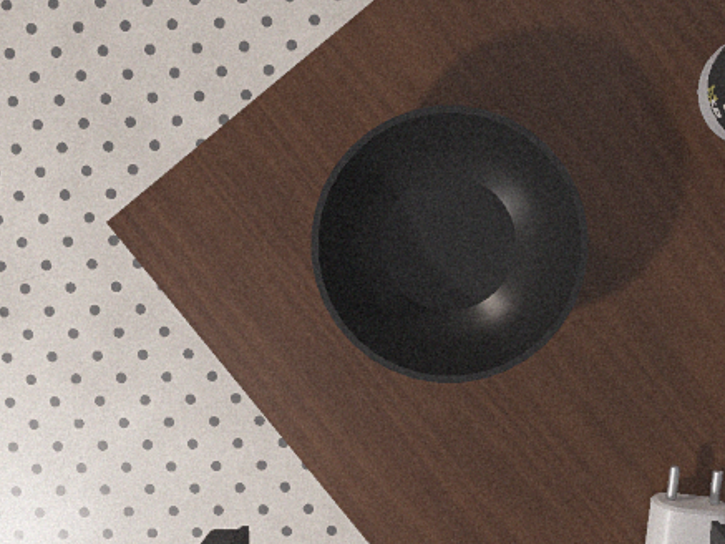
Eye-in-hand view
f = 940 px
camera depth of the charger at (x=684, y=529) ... 397 millimetres
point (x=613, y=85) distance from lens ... 414 millimetres
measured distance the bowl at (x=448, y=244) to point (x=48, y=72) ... 196 millimetres
